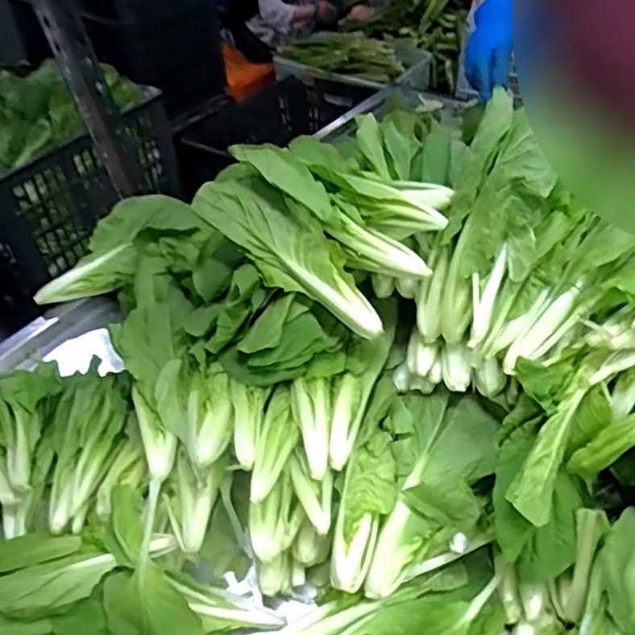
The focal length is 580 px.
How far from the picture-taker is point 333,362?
48.9cm

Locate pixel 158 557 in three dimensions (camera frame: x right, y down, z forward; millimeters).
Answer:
(-119, 179, 435)

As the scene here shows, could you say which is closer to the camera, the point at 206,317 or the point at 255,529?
the point at 255,529

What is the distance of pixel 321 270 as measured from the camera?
18.44 inches

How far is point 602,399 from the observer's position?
1.321 ft

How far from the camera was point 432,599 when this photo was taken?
42.2 cm

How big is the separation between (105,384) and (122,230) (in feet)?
0.744

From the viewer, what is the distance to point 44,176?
126.2 centimetres

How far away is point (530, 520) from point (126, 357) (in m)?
0.357

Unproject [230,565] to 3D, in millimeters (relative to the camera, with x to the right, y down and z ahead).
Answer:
(-70, 198, 466)

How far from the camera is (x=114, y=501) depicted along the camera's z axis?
43.9 cm

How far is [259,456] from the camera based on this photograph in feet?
1.413

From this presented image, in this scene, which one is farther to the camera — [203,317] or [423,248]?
[203,317]

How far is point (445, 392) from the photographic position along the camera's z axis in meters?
0.474

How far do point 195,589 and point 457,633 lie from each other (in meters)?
0.187

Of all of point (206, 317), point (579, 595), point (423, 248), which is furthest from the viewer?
point (206, 317)

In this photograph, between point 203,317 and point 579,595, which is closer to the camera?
point 579,595

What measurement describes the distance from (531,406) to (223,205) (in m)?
0.308

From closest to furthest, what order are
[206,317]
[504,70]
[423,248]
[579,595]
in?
[579,595] < [423,248] < [206,317] < [504,70]

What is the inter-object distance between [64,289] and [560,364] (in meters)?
0.537

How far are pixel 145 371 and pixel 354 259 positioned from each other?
0.706 ft

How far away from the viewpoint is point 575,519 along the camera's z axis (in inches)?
15.85

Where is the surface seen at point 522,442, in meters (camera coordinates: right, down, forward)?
(0.140, 0.085, 0.397)
